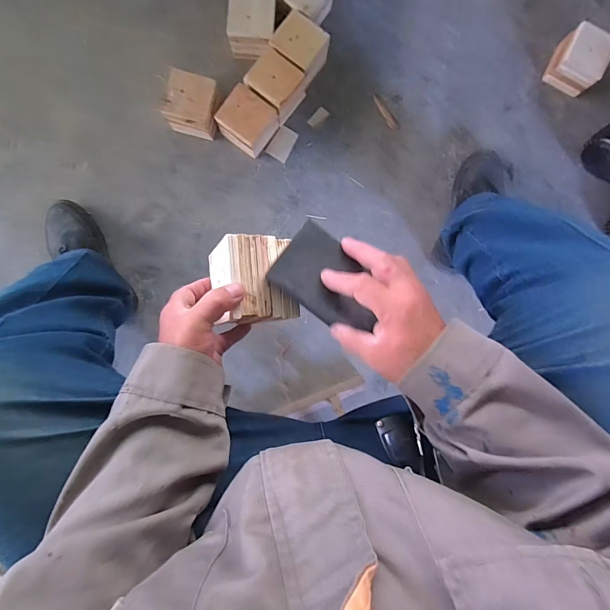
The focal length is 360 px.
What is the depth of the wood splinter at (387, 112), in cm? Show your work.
Endpoints: (373, 94), (396, 129)
Actual size ~ 9.3 cm
Size in pixels = sqrt((396 - 373)**2 + (129 - 94)**2) = 42 px
Distance = focal length * actual size / size in pixels = 360 * 9.3 / 42 = 79.7 cm
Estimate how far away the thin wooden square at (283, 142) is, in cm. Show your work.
Endpoints: (291, 129), (273, 158)
Actual size ~ 7.3 cm
Size in pixels = sqrt((291 - 273)**2 + (158 - 129)**2) = 34 px
Distance = focal length * actual size / size in pixels = 360 * 7.3 / 34 = 77.3 cm
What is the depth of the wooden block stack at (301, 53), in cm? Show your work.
Endpoints: (275, 30), (323, 65)
Actual size ~ 12.4 cm
Size in pixels = sqrt((323 - 275)**2 + (65 - 30)**2) = 59 px
Distance = focal length * actual size / size in pixels = 360 * 12.4 / 59 = 75.7 cm
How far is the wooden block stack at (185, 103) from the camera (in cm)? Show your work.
Endpoints: (199, 74), (184, 134)
Actual size ~ 12.7 cm
Size in pixels = sqrt((199 - 184)**2 + (134 - 74)**2) = 62 px
Distance = focal length * actual size / size in pixels = 360 * 12.7 / 62 = 73.7 cm
